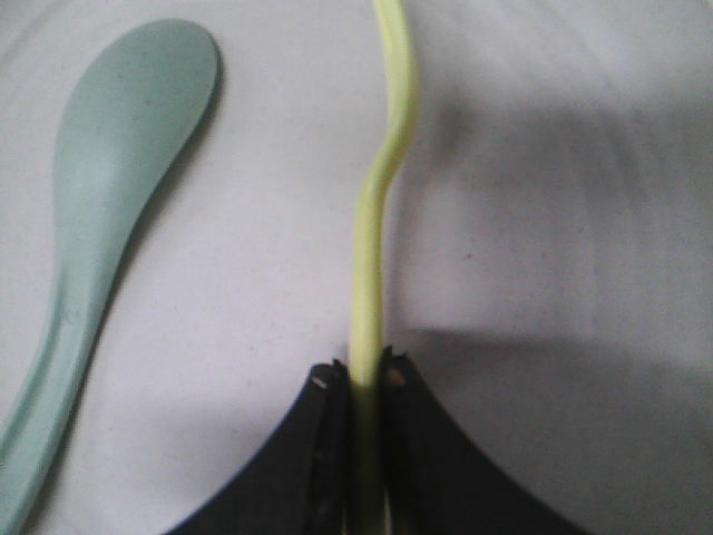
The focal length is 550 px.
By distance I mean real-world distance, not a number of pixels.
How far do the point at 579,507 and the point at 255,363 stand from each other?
0.276 ft

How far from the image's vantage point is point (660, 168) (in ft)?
0.432

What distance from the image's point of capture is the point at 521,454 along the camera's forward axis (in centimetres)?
12.9

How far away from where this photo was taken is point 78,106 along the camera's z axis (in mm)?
143

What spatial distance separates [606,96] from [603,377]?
0.068 m

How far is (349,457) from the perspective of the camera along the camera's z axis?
0.098 meters

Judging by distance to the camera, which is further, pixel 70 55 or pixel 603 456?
pixel 70 55

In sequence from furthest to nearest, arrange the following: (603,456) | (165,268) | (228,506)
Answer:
1. (165,268)
2. (603,456)
3. (228,506)

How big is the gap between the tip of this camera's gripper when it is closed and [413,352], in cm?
2.4

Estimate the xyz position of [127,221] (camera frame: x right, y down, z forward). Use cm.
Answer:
(-5.6, -0.8, 13.7)

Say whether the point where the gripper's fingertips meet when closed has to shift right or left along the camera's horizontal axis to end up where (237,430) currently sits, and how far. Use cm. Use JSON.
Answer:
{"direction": "left", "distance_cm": 3.3}

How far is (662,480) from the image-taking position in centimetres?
12.5

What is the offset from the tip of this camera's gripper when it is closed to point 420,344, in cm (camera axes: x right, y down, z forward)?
(1.4, -0.9, 2.0)

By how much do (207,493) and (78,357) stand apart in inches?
1.93

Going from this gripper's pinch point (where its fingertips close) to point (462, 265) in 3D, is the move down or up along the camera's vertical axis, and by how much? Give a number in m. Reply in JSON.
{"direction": "up", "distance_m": 0.029}

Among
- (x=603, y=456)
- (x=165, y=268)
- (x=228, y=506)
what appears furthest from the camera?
(x=165, y=268)

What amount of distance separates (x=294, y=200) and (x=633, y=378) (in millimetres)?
93

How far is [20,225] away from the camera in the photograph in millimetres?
156

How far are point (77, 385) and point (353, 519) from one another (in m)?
0.087

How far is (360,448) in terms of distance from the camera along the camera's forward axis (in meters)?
0.103

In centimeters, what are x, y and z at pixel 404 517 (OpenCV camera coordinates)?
(0.6, 3.0, 6.3)

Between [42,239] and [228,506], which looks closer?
[228,506]

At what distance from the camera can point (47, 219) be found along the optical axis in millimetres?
153

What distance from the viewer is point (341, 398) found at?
0.096 metres

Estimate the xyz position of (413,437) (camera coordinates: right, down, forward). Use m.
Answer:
(0.009, 0.027, 0.082)

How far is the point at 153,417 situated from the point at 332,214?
7.1 cm

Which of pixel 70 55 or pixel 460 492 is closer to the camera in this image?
pixel 460 492
